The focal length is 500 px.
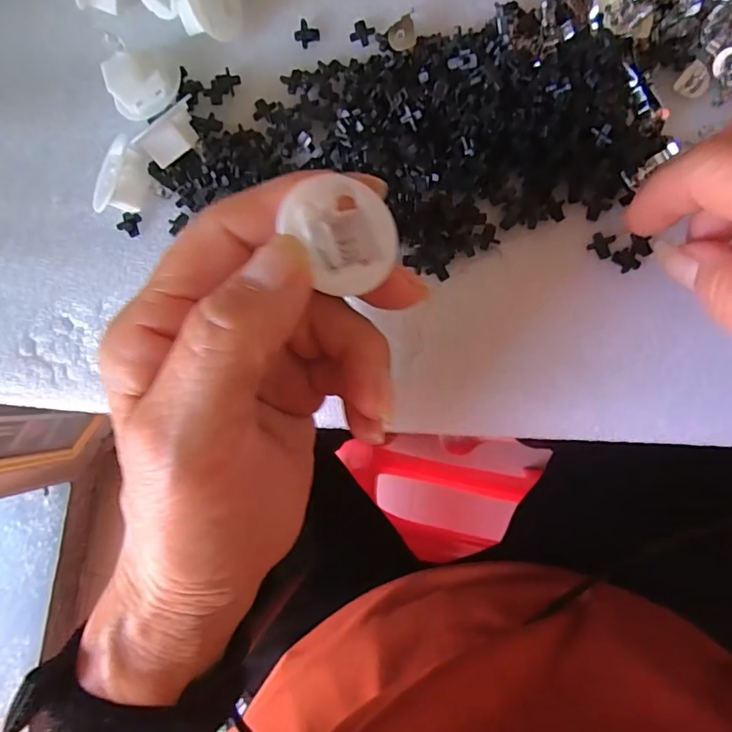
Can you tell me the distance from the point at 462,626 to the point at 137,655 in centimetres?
19.3

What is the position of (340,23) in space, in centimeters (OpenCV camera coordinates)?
(-1.1, -14.8, 21.7)

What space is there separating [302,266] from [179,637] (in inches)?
4.43

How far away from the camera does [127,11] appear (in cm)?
22.6

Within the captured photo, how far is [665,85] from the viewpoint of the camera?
20.5cm

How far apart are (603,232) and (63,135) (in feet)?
0.786

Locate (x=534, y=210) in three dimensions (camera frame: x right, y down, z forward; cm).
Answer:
(6.7, -6.2, 20.2)

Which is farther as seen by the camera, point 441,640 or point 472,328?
point 441,640

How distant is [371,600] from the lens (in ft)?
1.049

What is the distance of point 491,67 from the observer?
0.197 meters

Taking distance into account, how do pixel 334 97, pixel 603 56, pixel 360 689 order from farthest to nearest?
pixel 360 689
pixel 334 97
pixel 603 56

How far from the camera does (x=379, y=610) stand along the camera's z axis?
0.307m

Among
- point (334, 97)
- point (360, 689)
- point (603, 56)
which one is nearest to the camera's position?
point (603, 56)

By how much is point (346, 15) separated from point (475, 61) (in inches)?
2.46

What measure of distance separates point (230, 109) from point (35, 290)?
0.118m

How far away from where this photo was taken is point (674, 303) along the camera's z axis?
19.7cm

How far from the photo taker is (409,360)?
0.686 feet

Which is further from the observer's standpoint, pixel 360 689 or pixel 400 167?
pixel 360 689

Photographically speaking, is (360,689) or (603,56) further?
(360,689)

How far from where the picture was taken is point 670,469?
1.435ft

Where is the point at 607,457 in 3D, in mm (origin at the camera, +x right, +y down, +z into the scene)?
(217, 82, 453)

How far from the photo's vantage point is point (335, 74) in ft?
0.705
